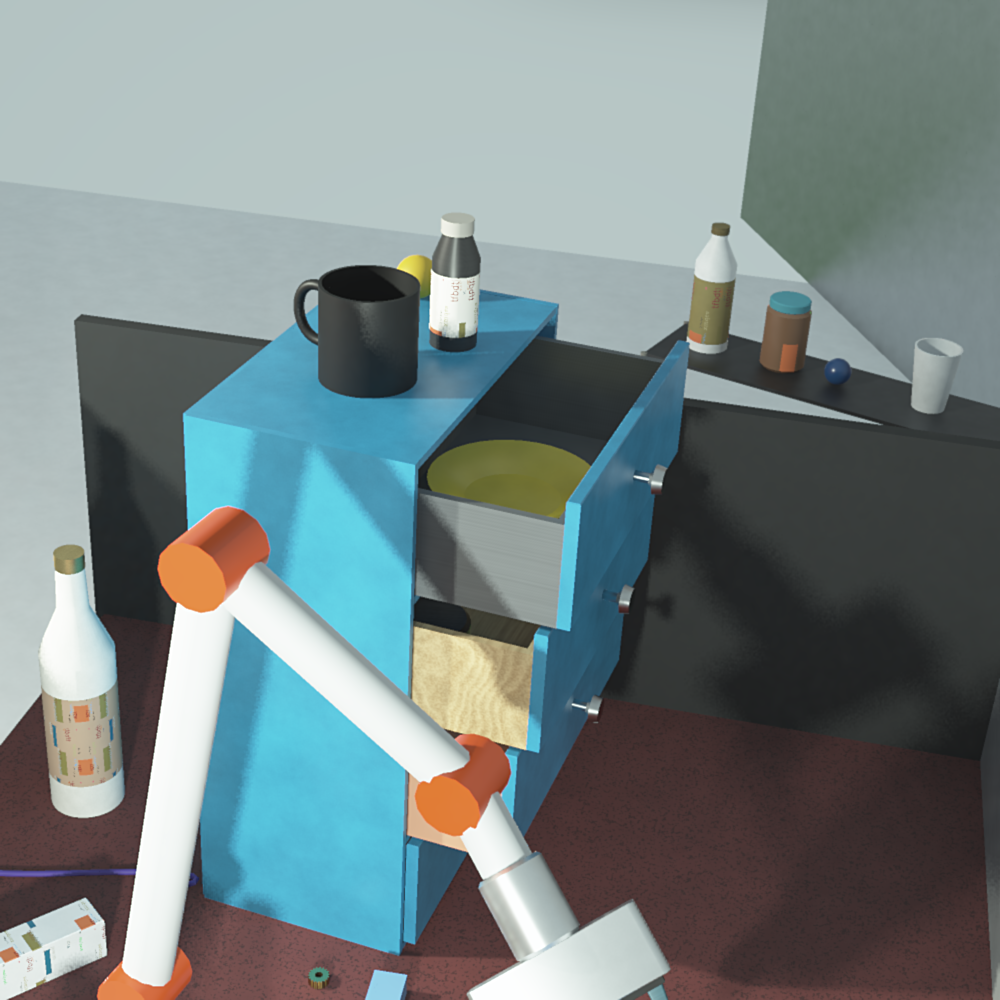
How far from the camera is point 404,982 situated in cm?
157.3

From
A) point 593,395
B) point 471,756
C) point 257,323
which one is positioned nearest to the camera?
point 471,756

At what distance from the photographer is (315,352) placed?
61.49 inches

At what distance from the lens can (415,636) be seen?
147.3 centimetres

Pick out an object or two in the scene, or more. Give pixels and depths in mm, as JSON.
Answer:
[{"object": "bottle", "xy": [80, 698], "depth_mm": 1715}]

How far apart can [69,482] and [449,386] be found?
9.706 feet

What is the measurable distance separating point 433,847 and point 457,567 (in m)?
0.343

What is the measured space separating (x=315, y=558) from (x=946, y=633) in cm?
78.8

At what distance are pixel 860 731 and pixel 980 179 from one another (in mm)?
3020

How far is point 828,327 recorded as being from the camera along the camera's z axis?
5.432 m

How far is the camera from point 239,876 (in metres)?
1.661

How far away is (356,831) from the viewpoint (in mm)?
1581

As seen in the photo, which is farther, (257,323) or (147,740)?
(257,323)

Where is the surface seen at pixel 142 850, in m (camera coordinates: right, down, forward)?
(-0.278, 0.273, 1.328)

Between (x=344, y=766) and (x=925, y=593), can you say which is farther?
(x=925, y=593)

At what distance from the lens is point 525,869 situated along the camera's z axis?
49.51 inches

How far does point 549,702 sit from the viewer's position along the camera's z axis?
4.852ft

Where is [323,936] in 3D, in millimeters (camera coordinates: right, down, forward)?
(-171, 423, 1652)
